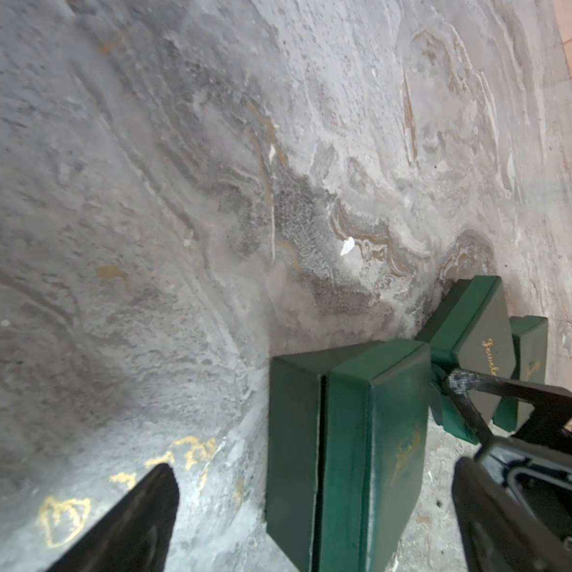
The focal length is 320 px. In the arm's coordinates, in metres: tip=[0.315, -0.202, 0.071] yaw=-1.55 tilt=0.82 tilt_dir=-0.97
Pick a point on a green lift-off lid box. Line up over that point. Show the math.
Green lift-off lid box: pixel (346, 396)
Where the gripper would land: (227, 413)
Error right in the picture: about 0.026 m
Error up in the picture: about 0.012 m
Picture right, in the arm's axes = (cos(yaw), sin(yaw)) = (cos(-1.55), sin(-1.55)) = (0.021, -1.000)
Picture up, in the arm's axes = (-sin(yaw), cos(yaw)) = (1.000, 0.021)
Move = error right * picture right + error up * picture up = 0.026 * (0.021, -1.000) + 0.012 * (1.000, 0.021) = (0.013, -0.026) m
New position = tip + move = (0.315, -0.202) + (0.013, -0.026) = (0.328, -0.228) m
Distance to move = sqrt(0.013^2 + (-0.026)^2) = 0.029 m
Lined up to begin with (within 0.02 m)? 0.029 >= 0.02, so no
